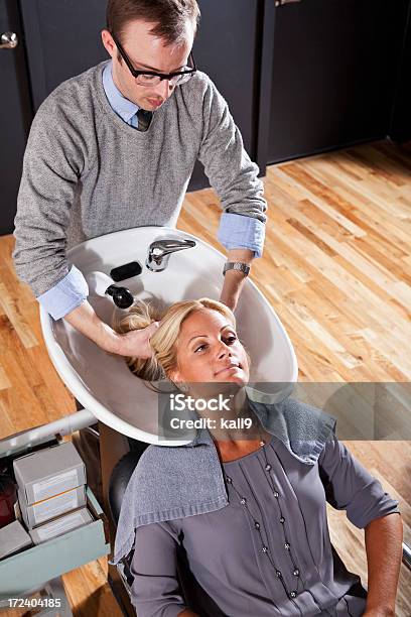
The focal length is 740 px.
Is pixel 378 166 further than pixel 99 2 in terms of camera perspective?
Yes

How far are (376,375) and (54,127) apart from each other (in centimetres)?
156

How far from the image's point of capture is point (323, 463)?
1465 mm

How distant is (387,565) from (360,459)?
88 cm

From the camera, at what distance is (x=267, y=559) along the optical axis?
1346 mm

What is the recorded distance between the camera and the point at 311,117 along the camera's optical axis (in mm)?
3717

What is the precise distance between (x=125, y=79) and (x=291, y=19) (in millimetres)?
2195

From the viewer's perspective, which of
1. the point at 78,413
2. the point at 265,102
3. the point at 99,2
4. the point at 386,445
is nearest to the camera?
the point at 78,413

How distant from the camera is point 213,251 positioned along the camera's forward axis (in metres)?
1.66

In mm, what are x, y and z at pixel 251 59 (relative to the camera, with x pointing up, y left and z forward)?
(1109, -205, 3320)

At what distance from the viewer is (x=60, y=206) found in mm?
1453

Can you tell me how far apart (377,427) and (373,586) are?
1085 millimetres

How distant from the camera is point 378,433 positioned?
2.41 m

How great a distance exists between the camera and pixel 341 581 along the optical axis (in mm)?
1409

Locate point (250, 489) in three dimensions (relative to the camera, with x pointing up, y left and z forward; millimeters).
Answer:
(-334, -83, 1372)

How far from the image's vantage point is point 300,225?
3328mm

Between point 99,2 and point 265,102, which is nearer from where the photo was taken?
point 99,2

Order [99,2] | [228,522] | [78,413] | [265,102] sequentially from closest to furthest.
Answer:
[228,522] < [78,413] < [99,2] < [265,102]

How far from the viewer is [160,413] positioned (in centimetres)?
146

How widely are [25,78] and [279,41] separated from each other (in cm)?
119

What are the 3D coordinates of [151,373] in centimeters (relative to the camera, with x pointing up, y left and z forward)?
(-13, 11, 150)

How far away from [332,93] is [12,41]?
165cm

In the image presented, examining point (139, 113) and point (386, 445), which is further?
point (386, 445)
